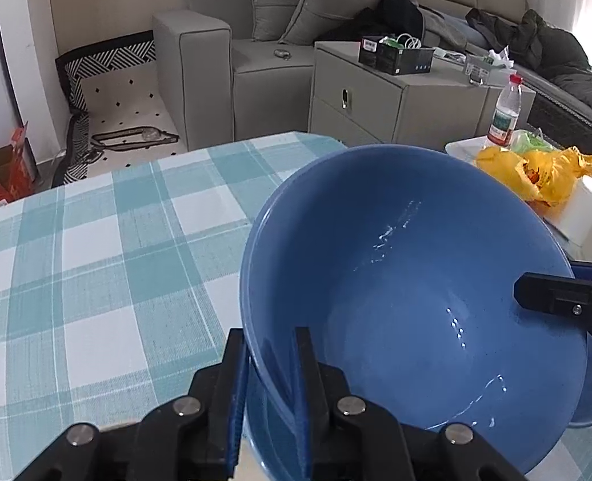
dist the spot at pixel (x=63, y=229) to the large blue bowl seen at (x=410, y=301) in m?
0.41 metres

What distance separates the large blue bowl seen at (x=410, y=301) from the camera in m?
0.21 metres

Could you estimate how far the checked tablecloth seen at (x=55, y=279) is from the camera in m?
0.32 metres

Along the viewing direction, how far away is the spot at pixel (x=255, y=344) in m?
0.11 metres

